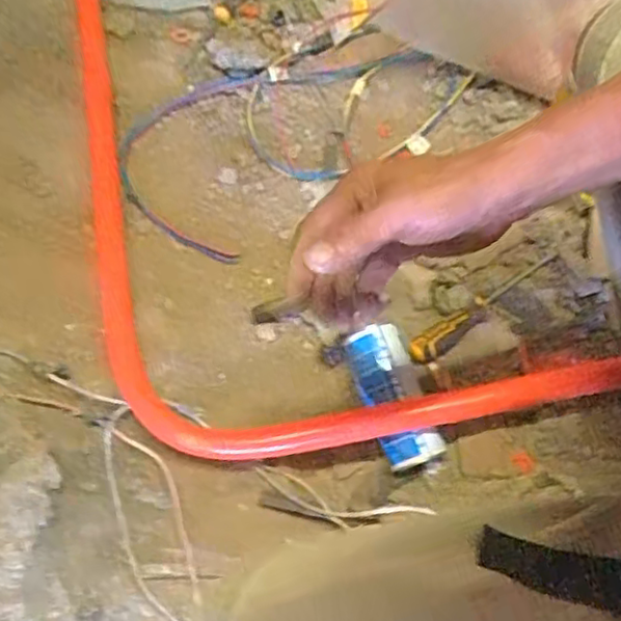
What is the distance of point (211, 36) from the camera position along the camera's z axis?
103.8cm

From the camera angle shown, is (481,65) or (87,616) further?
(481,65)

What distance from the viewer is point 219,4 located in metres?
1.071

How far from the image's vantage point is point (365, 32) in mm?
1045

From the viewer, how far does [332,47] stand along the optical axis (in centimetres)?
103.1

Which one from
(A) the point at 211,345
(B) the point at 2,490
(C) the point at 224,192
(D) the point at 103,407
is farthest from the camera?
(C) the point at 224,192

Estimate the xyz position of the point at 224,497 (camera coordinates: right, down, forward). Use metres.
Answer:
(-0.091, 0.200, 0.724)

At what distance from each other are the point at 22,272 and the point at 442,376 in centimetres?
52.2

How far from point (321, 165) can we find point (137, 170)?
24.9 cm

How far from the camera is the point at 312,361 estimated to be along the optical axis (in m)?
0.817

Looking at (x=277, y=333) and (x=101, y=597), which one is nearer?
(x=101, y=597)

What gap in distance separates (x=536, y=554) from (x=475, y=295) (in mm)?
462

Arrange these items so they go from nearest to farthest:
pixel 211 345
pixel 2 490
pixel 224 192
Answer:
1. pixel 2 490
2. pixel 211 345
3. pixel 224 192

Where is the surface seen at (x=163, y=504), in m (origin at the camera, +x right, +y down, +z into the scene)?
(-0.153, 0.202, 0.706)

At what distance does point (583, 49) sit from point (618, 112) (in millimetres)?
136

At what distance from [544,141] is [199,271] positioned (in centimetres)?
55.1

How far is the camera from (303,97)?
994 mm

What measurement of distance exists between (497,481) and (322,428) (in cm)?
21.5

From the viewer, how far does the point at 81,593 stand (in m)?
0.648

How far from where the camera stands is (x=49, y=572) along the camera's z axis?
643 mm

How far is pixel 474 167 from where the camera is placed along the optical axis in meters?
0.401

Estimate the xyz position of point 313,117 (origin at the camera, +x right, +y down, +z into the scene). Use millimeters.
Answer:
(4, -274, 983)

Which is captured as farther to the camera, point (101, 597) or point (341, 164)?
point (341, 164)
